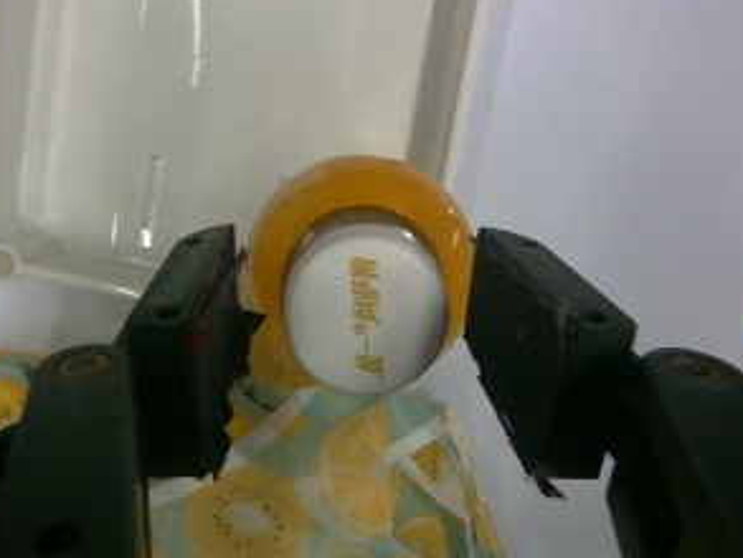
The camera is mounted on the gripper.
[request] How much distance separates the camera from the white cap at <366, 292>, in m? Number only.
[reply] 0.094
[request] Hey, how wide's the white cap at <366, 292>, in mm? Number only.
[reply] 28
